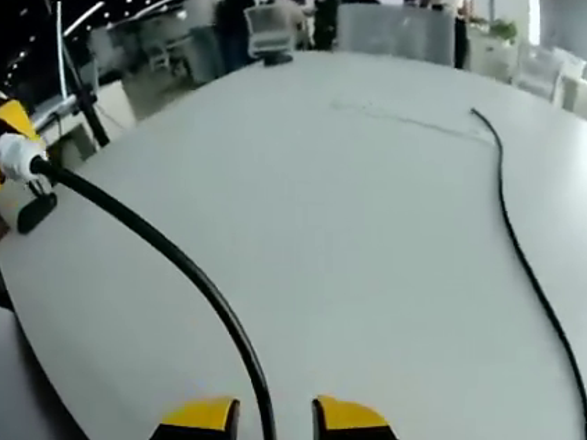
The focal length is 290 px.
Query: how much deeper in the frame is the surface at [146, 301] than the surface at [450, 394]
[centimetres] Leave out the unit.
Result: 8.2
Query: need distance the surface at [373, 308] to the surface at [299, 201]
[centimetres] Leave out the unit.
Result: 14.7
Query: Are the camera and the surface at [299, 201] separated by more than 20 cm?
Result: Yep
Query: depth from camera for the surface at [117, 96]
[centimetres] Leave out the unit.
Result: 159.8
